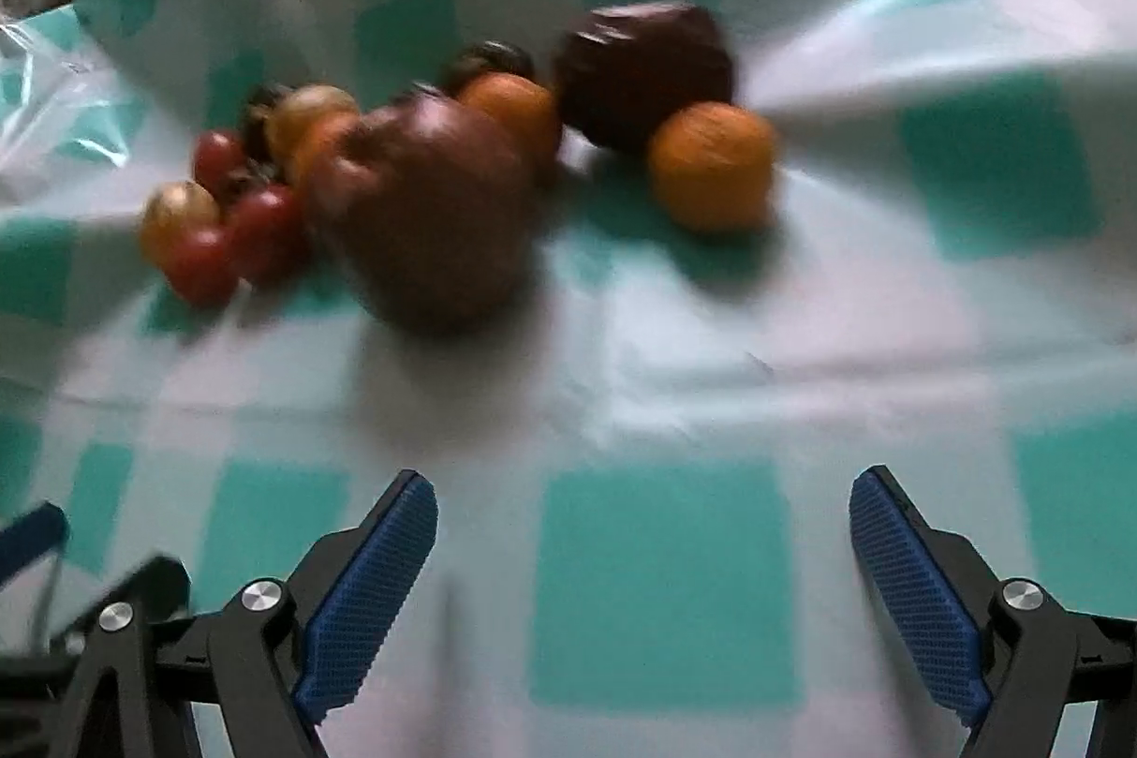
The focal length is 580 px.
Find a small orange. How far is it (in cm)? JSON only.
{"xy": [714, 167], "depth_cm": 15.4}
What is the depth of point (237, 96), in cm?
24.0
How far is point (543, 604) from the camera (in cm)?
11.5
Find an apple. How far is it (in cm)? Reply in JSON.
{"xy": [426, 214], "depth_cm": 13.5}
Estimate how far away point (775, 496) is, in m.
0.12
